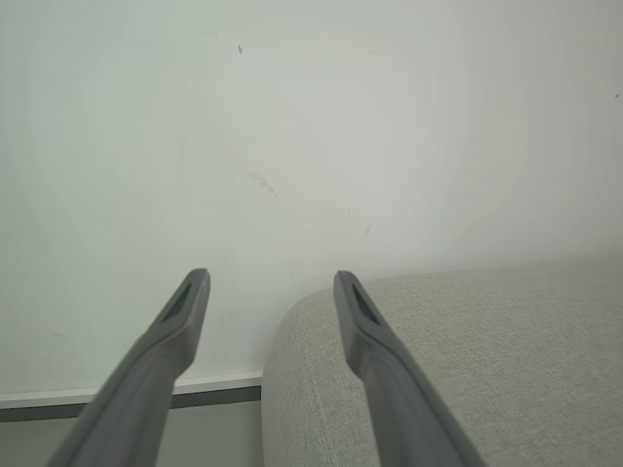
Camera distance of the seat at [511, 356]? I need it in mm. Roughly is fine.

252 millimeters.

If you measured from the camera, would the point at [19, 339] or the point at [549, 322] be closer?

The point at [549, 322].

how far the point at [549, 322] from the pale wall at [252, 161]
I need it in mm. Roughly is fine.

370 millimeters.

